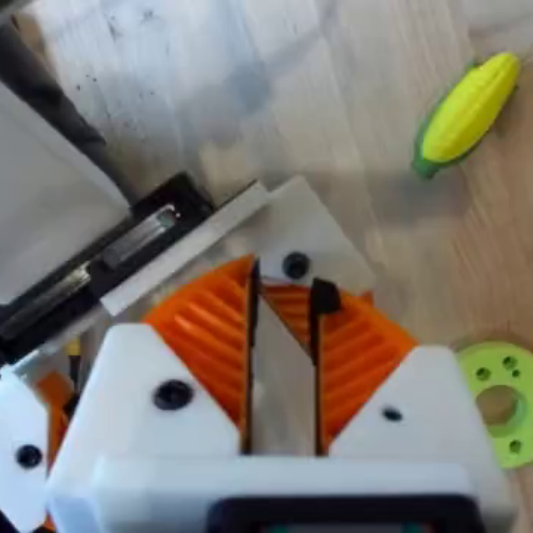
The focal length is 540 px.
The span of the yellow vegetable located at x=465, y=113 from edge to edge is 3.3 cm.
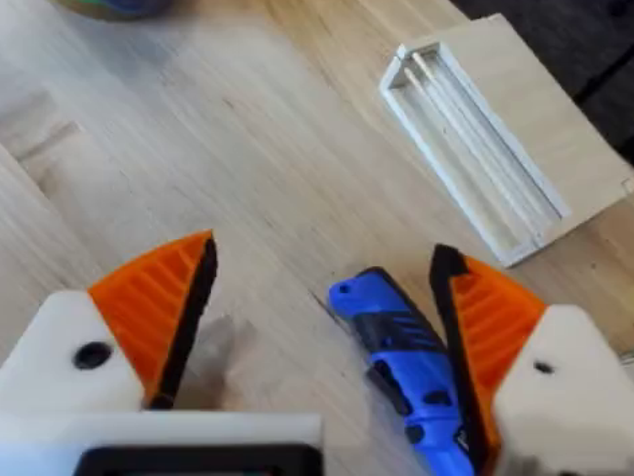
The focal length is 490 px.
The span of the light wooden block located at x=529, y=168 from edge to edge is 12.0 cm.
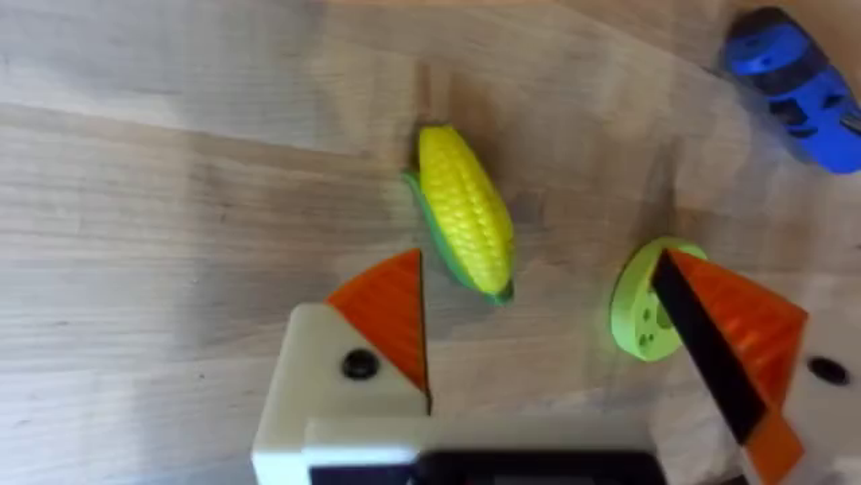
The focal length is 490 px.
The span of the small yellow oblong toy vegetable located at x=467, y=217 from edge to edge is 3.5 cm.
